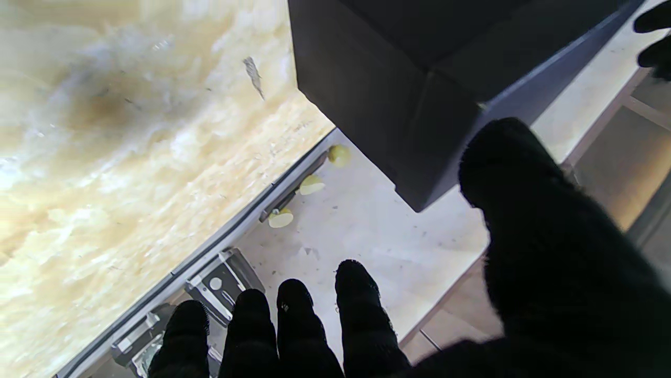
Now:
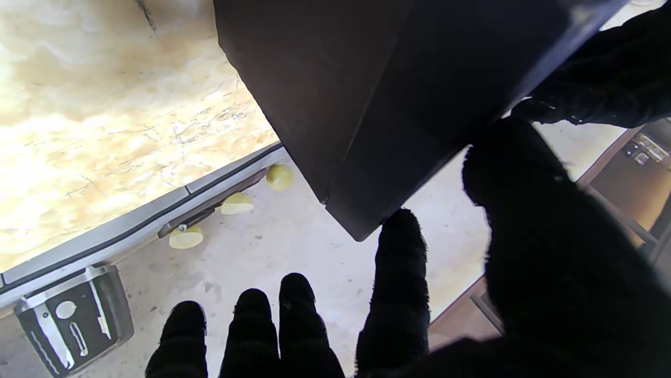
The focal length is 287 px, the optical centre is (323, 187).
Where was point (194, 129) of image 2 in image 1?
[281, 143]
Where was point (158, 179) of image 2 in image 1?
[258, 183]
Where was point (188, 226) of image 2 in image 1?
[280, 209]
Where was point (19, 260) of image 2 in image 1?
[185, 257]
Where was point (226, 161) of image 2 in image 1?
[299, 155]
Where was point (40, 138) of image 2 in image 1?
[204, 181]
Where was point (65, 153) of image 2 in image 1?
[214, 185]
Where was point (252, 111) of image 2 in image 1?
[317, 117]
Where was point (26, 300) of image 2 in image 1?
[189, 282]
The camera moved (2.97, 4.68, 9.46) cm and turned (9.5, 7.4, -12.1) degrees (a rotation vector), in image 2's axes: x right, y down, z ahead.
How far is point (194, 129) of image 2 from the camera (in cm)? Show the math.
Same point in image 1: (281, 143)
Lens distortion: small
Corrected for the turn = (281, 143) rotated by (-9.5, -7.4, 12.1) degrees = (249, 178)
Disparity in x = 249 − 194 = 55 px
Pixels from centre = 249 − 323 = -74 px
Depth = (focal length × move right − pixels from centre × move ahead) ÷ disparity = (287 × 2.97 − (-74) × 9.46) ÷ 55 = (852.39 − (-700.04)) ÷ 55 = 1552.43 ÷ 55 = 28.2 cm
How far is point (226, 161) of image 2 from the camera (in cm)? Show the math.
Same point in image 1: (299, 155)
Lens distortion: small
Corrected for the turn = (299, 155) rotated by (-9.5, -7.4, 12.1) degrees = (264, 194)
Disparity in x = 264 − 226 = 38 px
Pixels from centre = 264 − 323 = -59 px
Depth = (focal length × move right − pixels from centre × move ahead) ÷ disparity = (287 × 2.97 − (-59) × 9.46) ÷ 38 = (852.39 − (-558.14)) ÷ 38 = 1410.53 ÷ 38 = 37.1 cm
